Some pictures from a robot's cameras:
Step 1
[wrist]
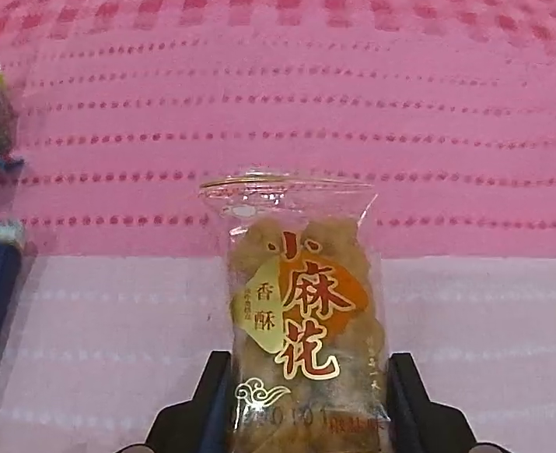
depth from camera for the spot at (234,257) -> about 12.5 cm
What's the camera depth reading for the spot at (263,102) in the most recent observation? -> about 19.5 cm
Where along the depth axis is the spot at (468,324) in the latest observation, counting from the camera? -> about 14.2 cm
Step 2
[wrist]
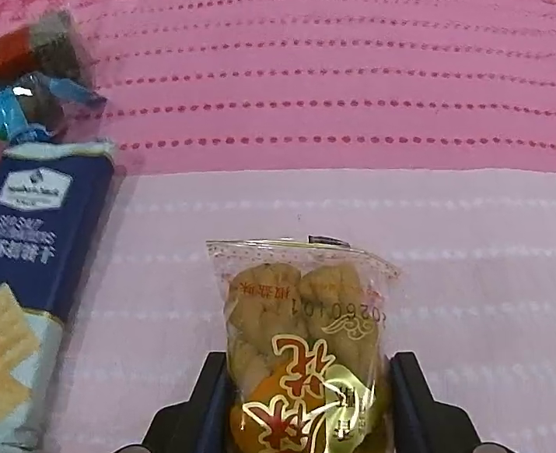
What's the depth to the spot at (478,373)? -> about 12.8 cm
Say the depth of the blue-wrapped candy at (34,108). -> about 16.8 cm
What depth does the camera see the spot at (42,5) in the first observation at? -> about 24.9 cm
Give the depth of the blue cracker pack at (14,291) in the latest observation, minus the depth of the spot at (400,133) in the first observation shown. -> -5.3 cm
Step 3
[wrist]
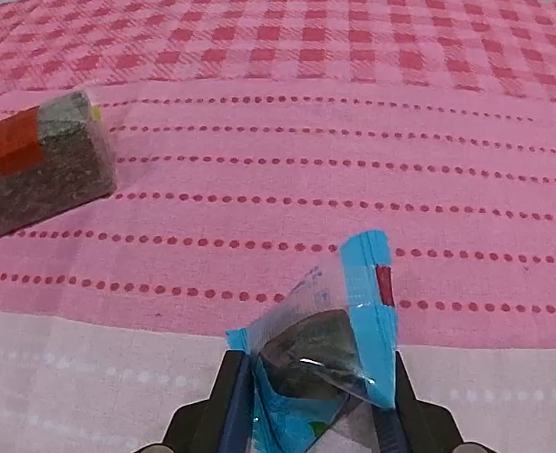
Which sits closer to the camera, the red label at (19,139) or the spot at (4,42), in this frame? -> the red label at (19,139)
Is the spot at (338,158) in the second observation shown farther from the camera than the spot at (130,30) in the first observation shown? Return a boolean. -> false
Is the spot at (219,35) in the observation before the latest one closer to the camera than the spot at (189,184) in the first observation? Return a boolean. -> false
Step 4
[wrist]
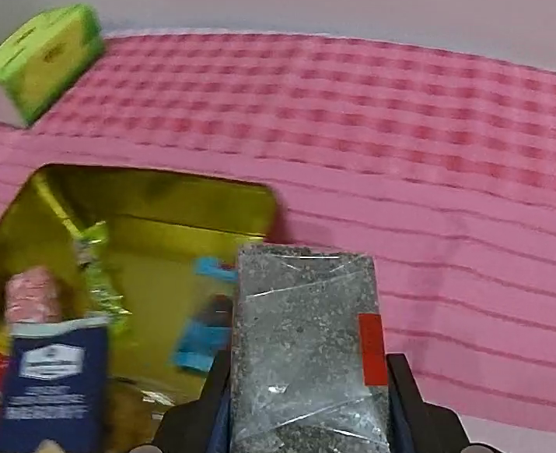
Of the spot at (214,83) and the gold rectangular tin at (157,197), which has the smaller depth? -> the gold rectangular tin at (157,197)
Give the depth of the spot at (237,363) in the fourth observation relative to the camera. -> about 10.4 cm
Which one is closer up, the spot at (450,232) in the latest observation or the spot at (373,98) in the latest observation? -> the spot at (450,232) in the latest observation
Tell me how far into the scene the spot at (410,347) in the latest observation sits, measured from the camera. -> about 21.9 cm
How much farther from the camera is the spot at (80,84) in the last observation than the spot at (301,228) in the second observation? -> 28.6 cm
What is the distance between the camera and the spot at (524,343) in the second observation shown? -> about 13.2 cm
